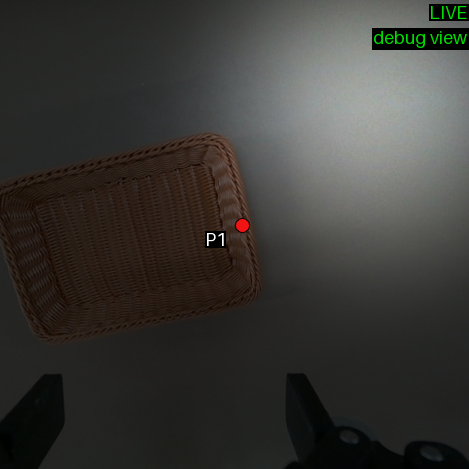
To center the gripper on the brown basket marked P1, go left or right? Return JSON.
{"estimate": "right"}

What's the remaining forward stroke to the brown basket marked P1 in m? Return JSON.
{"estimate_m": 0.362}

